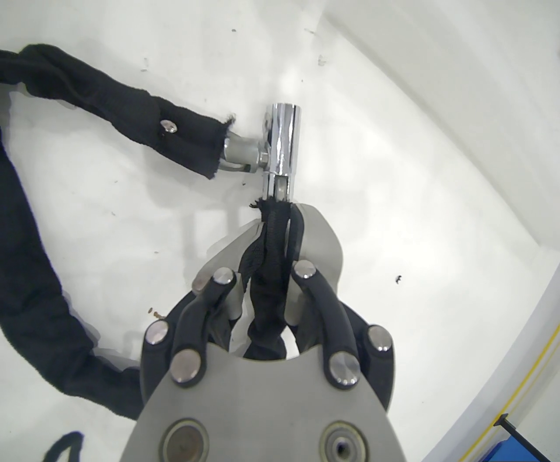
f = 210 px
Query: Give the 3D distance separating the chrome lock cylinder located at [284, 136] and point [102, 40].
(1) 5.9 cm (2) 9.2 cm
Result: 2
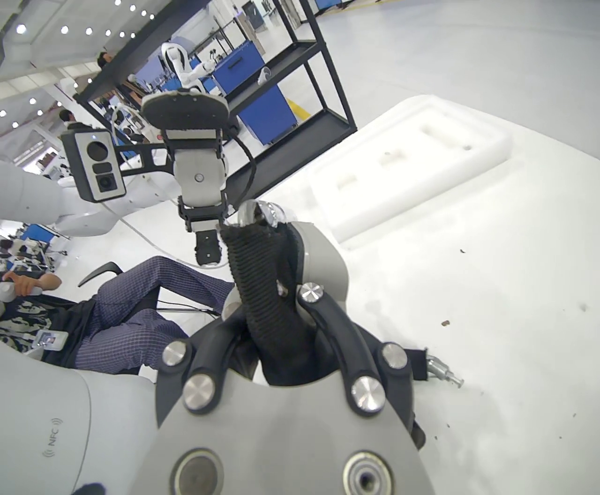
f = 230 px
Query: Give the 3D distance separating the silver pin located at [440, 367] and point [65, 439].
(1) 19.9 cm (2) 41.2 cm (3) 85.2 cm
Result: 2
